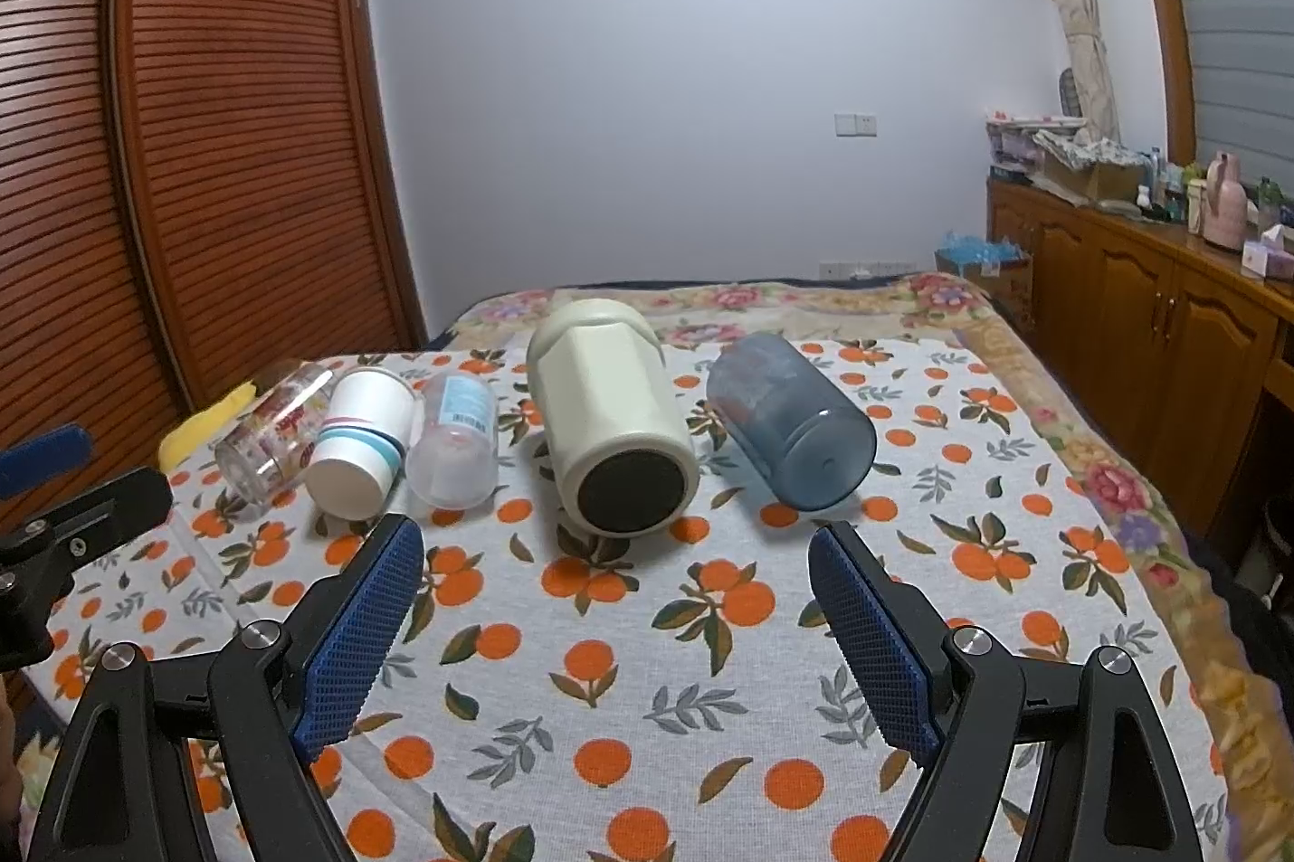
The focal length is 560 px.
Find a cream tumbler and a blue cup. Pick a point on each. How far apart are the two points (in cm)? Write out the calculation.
Cream tumbler: at (613, 423), depth ≈ 25.5 cm
Blue cup: at (790, 419), depth ≈ 27.1 cm
Difference across the image ≈ 8.9 cm
Depth difference = 27.1 - 25.5 = 1.6 cm
Total distance = √(difference across the image² + depth difference²) = √(8.9² + 1.6²) = 9.0 cm
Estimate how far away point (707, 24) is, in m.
1.826
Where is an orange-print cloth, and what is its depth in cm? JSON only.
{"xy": [632, 695], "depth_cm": 19.3}
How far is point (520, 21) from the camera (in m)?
1.925
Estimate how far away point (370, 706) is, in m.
0.189
